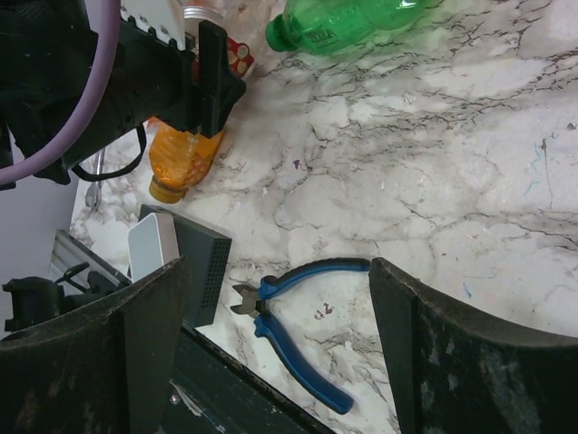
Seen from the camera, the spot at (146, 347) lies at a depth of 11 cm.
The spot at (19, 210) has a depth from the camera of 65 cm.
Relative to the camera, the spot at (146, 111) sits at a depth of 27 cm.
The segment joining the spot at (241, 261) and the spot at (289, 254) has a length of 6 cm.
